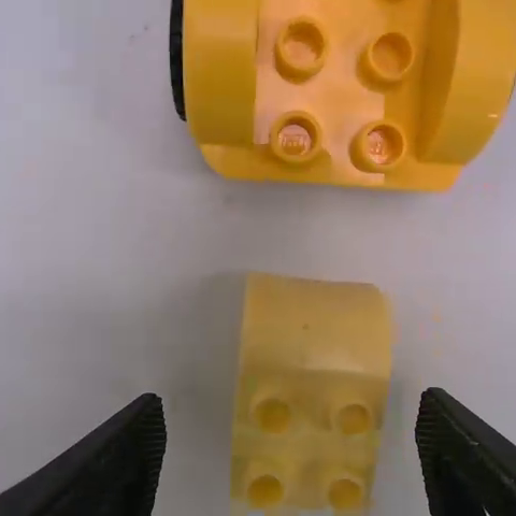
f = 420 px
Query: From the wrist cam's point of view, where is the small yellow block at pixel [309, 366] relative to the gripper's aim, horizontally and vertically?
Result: 0.00 metres to the right and 0.02 metres up
